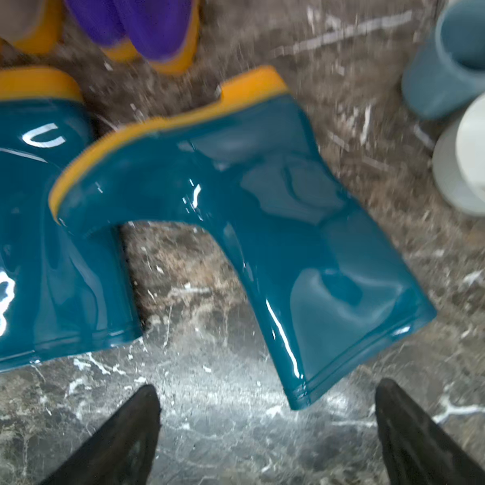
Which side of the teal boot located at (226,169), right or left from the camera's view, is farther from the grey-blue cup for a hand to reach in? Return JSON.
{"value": "left"}
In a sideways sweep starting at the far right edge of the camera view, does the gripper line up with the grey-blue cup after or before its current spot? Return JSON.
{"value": "before"}
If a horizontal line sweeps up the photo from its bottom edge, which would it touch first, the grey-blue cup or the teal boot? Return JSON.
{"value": "the teal boot"}
